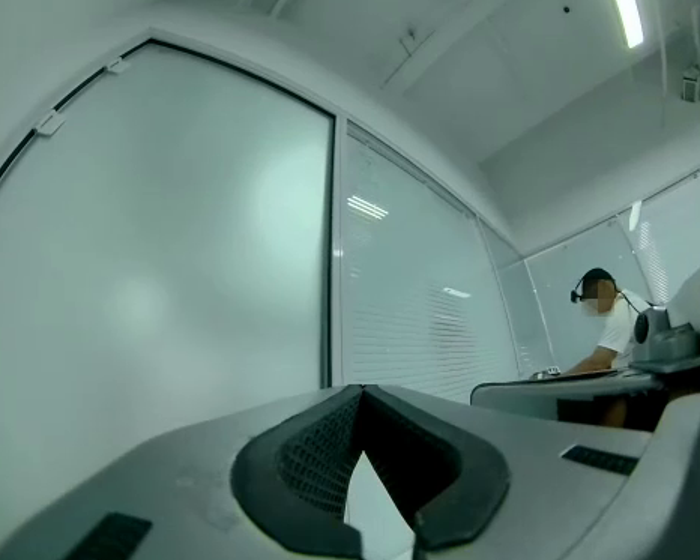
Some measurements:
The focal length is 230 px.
Which one is farther, camera-wise: the spot at [469, 131] or the spot at [230, 164]? Return JSON. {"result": "spot at [469, 131]"}
Estimate depth: the spot at [206, 219]. In centimeters, please. Return JSON. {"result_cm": 45.9}
Find the distance between the spot at [361, 228] and the camera. In centimeters, please. Return JSON. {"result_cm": 73.9}
